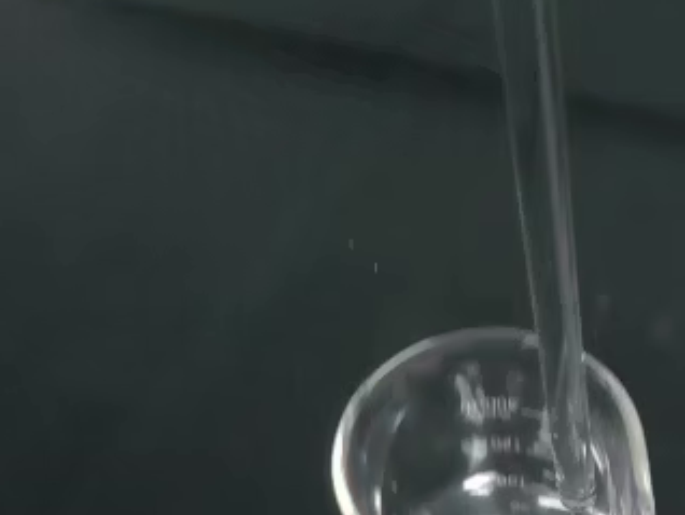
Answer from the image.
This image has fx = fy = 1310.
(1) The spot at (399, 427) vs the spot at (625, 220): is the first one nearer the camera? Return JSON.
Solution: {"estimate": true}
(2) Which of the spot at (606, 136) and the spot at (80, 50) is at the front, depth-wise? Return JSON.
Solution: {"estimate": "spot at (606, 136)"}
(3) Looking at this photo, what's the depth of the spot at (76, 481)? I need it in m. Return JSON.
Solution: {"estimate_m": 0.426}
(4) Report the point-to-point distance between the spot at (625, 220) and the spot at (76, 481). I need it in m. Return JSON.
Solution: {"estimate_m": 0.207}
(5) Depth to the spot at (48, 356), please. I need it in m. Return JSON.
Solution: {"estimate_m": 0.465}
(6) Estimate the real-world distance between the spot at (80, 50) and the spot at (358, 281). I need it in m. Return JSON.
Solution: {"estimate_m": 0.198}
